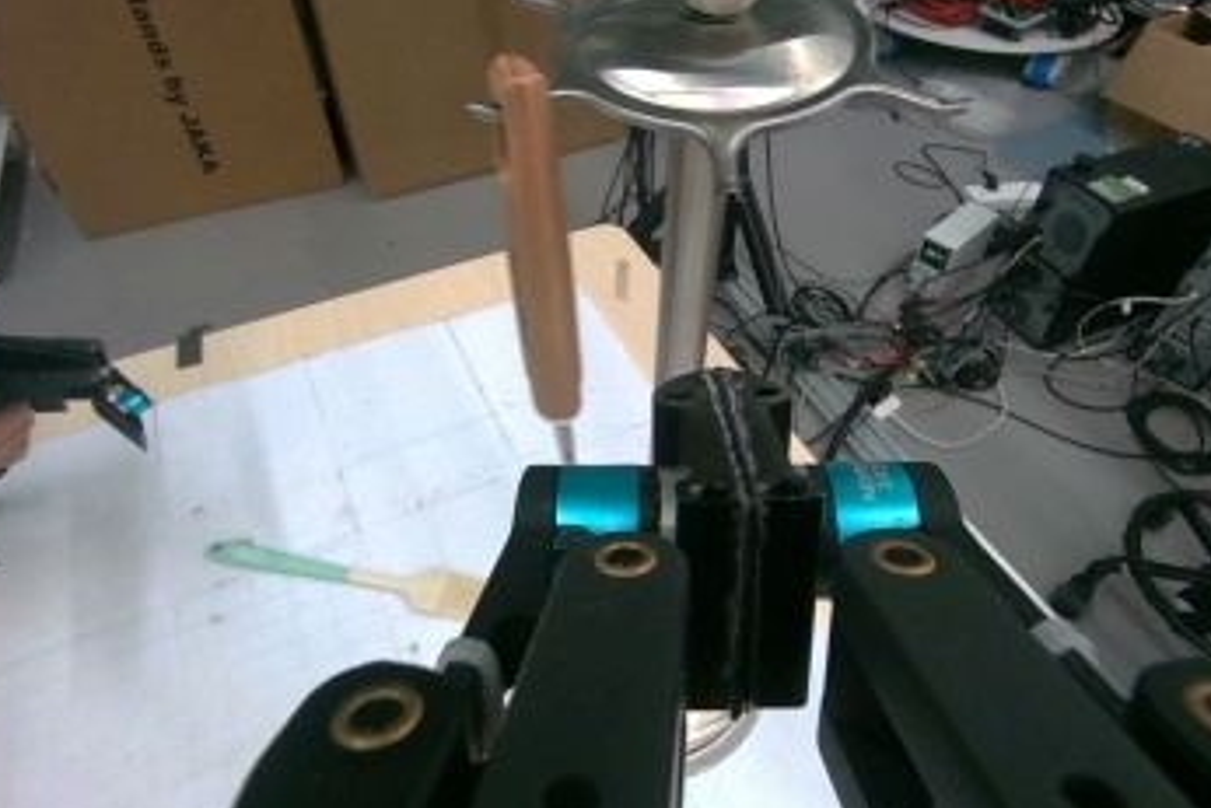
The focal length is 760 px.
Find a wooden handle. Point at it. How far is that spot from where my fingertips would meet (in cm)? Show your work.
Where the fingertips would meet: at (698, 452), depth ≈ 11.2 cm
Wooden handle: at (533, 253), depth ≈ 21.2 cm
Ahead = object depth - fingertip depth = 21.2 - 11.2 = 10.0 cm
Right of the fingertips ≈ -3.8 cm
Down from the fingertips ≈ -5.0 cm
Total distance = sqrt(ahead^2 + right^2 + down^2) = sqrt(10.0^2 + (-3.8)^2 + (-5.0)^2) = 11.8 cm
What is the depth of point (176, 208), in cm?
184.1
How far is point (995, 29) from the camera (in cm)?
241.6
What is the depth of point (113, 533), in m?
0.54
